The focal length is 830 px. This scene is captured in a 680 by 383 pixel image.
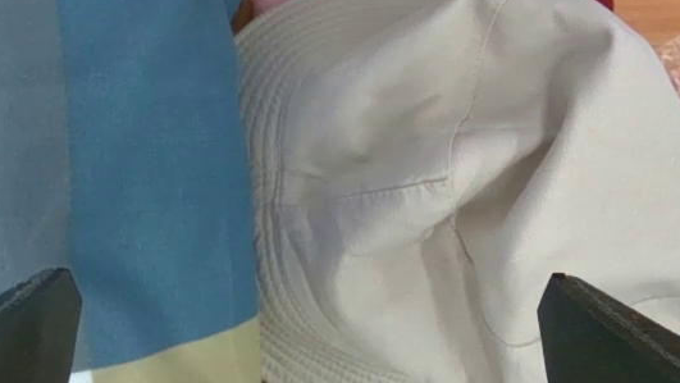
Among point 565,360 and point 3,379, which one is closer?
point 3,379

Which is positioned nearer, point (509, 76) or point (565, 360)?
point (565, 360)

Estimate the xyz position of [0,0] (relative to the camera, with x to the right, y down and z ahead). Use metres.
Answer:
(-0.116, -0.065, 0.278)

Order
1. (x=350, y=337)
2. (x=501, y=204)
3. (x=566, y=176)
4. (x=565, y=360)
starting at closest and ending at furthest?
(x=565, y=360) → (x=566, y=176) → (x=501, y=204) → (x=350, y=337)

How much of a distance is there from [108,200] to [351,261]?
0.108 metres

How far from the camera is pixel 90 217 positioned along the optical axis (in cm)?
28.4

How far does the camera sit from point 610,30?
31.1 centimetres

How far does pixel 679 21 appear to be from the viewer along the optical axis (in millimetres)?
514

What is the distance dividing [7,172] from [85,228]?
0.032m

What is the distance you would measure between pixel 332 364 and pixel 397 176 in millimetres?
112

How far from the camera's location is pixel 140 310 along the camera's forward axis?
0.299m

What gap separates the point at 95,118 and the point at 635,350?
223mm

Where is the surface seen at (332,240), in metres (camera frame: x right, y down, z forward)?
(-0.004, 0.020, 0.350)

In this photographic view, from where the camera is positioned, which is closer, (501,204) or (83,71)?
(83,71)

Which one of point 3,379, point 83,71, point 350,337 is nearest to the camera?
point 3,379

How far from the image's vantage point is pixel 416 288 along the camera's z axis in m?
0.366

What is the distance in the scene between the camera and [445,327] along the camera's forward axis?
371 millimetres

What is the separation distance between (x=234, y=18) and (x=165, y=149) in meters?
0.147

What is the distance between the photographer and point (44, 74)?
0.922 feet

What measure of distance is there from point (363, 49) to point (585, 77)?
92 millimetres

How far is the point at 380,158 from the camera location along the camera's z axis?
35.0 cm

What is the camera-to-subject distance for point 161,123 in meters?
0.305

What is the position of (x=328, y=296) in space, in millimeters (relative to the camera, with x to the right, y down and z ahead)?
(-5, 45, 356)
